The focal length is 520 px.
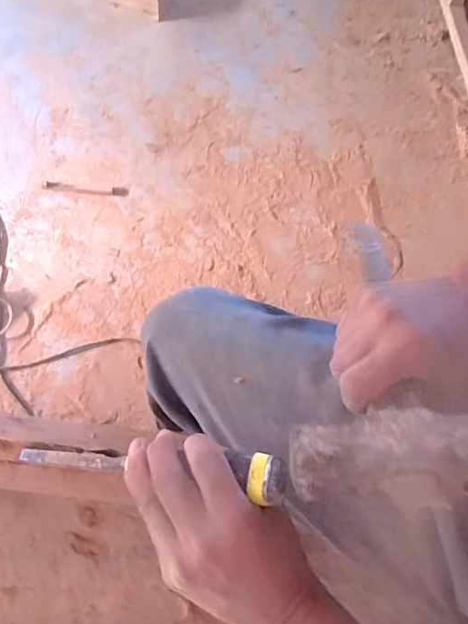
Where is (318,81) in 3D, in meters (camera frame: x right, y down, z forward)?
(0.283, -0.775, 1.719)

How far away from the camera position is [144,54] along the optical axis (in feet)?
5.509

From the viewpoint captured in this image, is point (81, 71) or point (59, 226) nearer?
point (59, 226)

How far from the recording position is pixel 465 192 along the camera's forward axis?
161.5 cm

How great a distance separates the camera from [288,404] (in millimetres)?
431

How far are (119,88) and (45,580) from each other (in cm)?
151.3

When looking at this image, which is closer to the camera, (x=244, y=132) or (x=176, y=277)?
(x=176, y=277)

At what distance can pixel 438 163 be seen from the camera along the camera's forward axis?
64.40 inches

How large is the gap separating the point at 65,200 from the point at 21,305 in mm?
339

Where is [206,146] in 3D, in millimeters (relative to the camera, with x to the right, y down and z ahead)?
(-86, -512, 1579)

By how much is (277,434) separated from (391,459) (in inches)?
5.77

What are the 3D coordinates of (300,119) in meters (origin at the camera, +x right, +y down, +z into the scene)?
(0.212, -0.620, 1.653)

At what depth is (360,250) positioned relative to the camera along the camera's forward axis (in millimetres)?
1482

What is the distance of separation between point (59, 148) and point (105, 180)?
18.1 centimetres

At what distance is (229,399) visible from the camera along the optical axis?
448 mm

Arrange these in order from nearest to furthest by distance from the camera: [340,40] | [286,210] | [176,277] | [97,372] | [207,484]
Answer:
1. [207,484]
2. [97,372]
3. [176,277]
4. [286,210]
5. [340,40]

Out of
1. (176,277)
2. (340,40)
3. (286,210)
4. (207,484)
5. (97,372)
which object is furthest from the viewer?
(340,40)

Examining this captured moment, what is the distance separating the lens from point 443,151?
165.3 cm

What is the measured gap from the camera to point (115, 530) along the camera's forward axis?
1.715 feet

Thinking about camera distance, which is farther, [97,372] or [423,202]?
[423,202]

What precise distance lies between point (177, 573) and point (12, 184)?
1390mm

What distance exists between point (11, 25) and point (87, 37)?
0.255 metres

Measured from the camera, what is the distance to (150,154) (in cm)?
154.0
